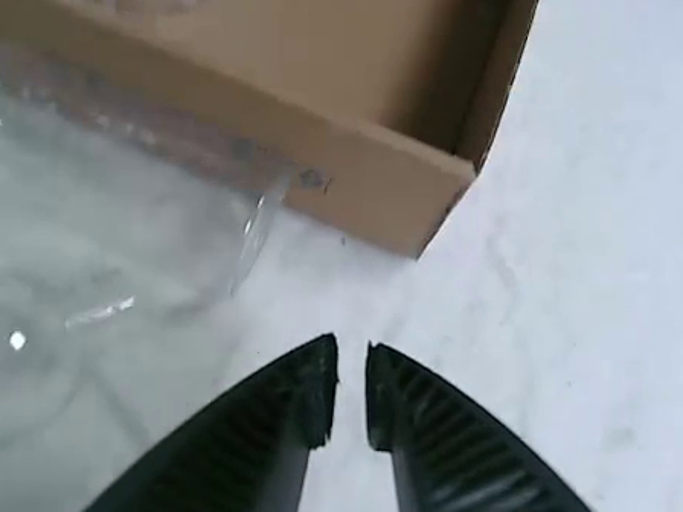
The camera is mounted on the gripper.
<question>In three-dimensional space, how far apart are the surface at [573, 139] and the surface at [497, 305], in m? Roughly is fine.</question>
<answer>About 0.09m.</answer>
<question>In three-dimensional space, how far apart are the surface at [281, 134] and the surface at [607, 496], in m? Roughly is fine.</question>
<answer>About 0.15m.</answer>
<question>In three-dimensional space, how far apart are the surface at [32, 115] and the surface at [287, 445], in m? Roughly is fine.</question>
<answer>About 0.17m.</answer>
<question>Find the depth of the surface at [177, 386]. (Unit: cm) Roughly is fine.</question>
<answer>It's 20cm away.</answer>
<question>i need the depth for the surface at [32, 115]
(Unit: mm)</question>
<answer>It's roughly 226mm from the lens.</answer>
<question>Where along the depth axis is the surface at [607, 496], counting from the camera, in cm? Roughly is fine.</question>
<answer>I'd say 21cm.</answer>
